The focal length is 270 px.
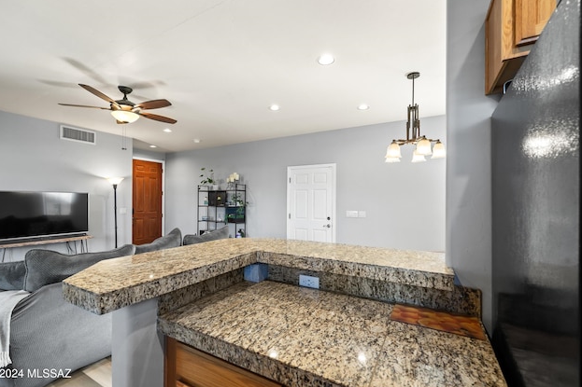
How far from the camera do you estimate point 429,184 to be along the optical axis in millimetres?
4191

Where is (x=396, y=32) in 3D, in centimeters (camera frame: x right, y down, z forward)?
(81, -124, 209)

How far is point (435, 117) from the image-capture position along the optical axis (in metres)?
4.20

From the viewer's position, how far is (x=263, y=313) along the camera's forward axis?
1.03 metres

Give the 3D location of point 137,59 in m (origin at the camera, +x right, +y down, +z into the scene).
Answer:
(-1.39, -1.22, 2.44)

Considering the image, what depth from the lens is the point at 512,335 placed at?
0.72 metres

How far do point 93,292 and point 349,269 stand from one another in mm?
904

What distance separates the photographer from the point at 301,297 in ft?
3.87

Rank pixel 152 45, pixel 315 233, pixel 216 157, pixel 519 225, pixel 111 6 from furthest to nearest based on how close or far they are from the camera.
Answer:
pixel 216 157
pixel 315 233
pixel 152 45
pixel 111 6
pixel 519 225

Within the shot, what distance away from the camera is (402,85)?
3031mm

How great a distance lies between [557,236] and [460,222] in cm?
62

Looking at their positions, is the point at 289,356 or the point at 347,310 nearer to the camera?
the point at 289,356

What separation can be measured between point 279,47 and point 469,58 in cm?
159

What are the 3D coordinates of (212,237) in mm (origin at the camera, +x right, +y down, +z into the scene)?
(-1002, 560, 3460)

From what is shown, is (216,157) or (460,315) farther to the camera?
(216,157)

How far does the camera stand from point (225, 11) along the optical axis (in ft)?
6.10

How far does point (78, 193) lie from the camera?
4658 mm

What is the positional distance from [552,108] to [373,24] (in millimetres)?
1846

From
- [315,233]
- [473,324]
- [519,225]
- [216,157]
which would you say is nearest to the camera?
[519,225]

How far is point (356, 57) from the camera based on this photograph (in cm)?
245

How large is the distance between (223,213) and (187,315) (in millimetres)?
5350

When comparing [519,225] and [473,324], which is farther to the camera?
[473,324]

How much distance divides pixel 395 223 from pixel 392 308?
3.60 metres
